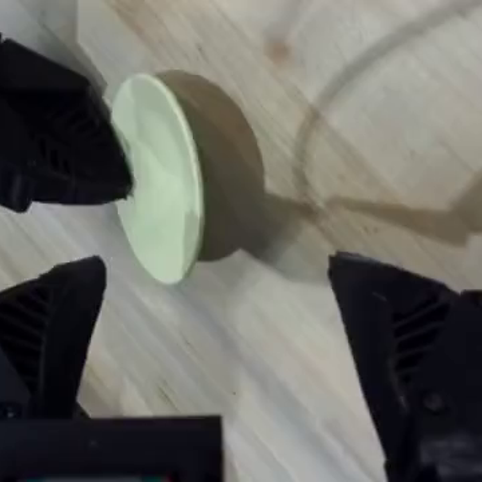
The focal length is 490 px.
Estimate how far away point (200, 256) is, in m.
0.31
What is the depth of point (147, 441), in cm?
9.7
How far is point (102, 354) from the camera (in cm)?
40.5
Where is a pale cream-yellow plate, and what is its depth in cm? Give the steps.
Location: (162, 206)
Opposite edges: (153, 77), (165, 283)
Size in pixels = √((165 − 153)² + (283 − 77)²) = 206 px
Real size ≈ 11.4 cm
Distance = focal length × real size / size in pixels = 490 × 11.4 / 206 = 27.1 cm
